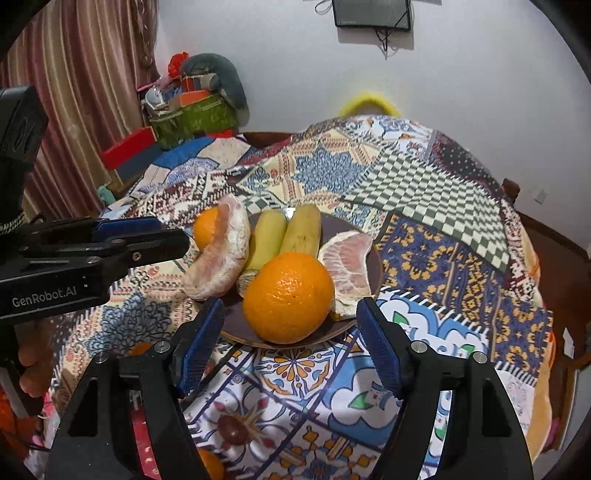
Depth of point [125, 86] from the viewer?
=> 105.7 centimeters
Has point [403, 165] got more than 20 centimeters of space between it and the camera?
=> yes
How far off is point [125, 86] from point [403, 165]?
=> 188.9 centimeters
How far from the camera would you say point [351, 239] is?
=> 23.5 centimeters
